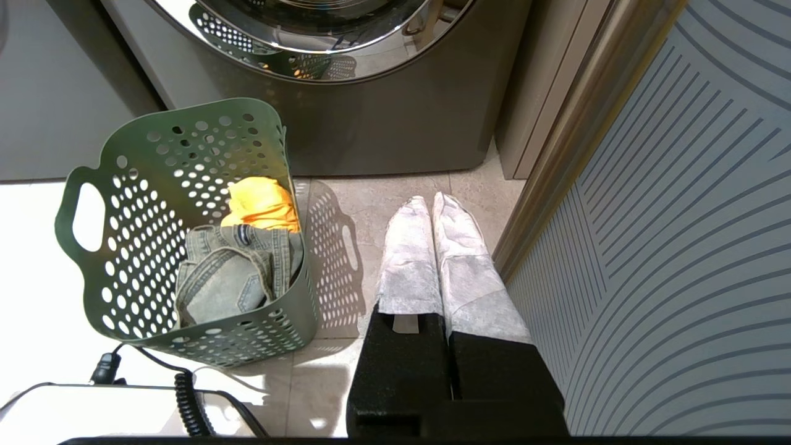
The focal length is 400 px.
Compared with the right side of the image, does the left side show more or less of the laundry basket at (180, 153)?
more

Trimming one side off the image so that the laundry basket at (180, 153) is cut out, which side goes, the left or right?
left

